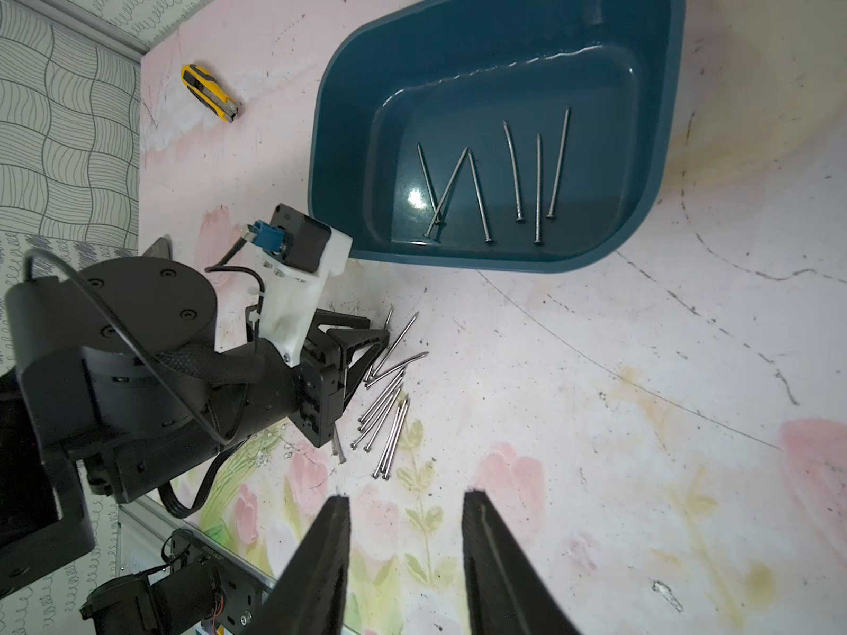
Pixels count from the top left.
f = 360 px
[INFO] the storage box at pixel <340, 164> left/right of gripper: left
[INFO] axial distance tip to the storage box at pixel <340, 164>: 0.28 metres
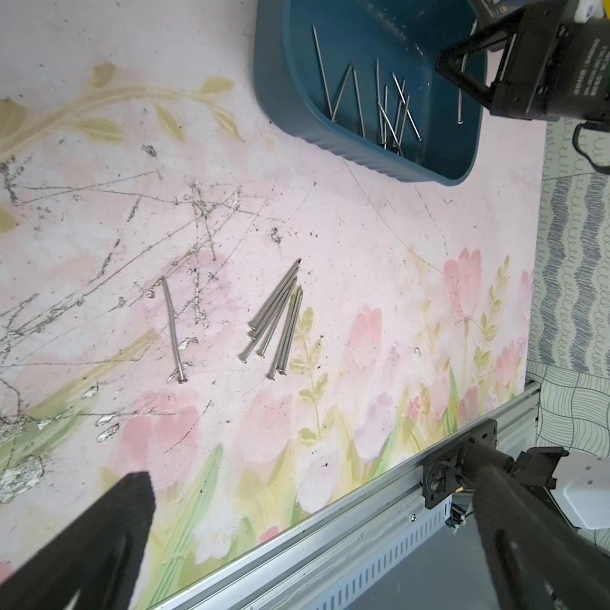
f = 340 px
[INFO] the single nail at pixel <172, 329> left/right of gripper: left
[INFO] axial distance tip to the single nail at pixel <172, 329>: 0.15 metres
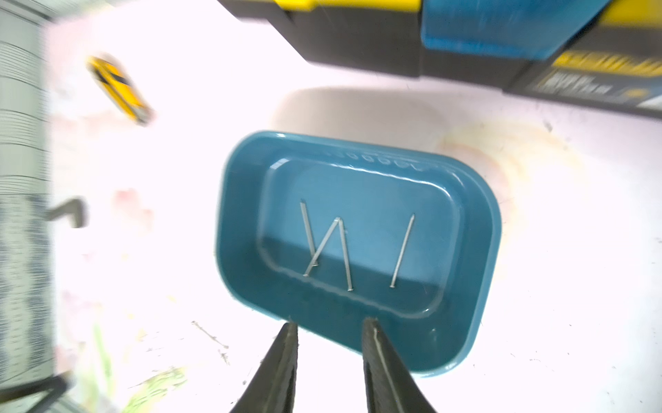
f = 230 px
[INFO] the storage box at pixel <478, 250> left/right of gripper: right
[INFO] axial distance tip to the storage box at pixel <478, 250>: 0.08 metres
